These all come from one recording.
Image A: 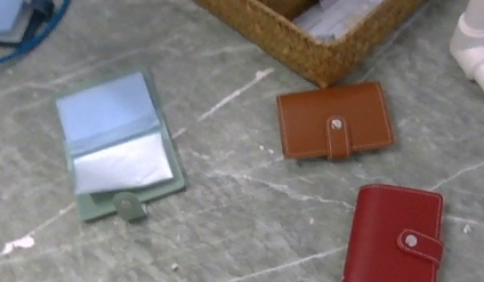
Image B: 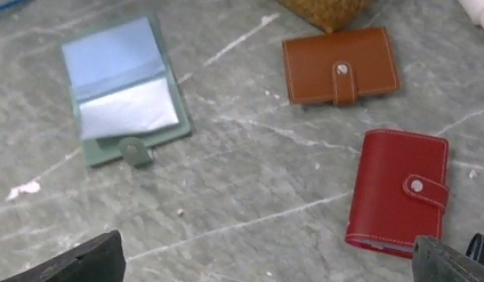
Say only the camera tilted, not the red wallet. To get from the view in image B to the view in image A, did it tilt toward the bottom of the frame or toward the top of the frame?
Toward the top of the frame.
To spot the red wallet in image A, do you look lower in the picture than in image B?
Yes.
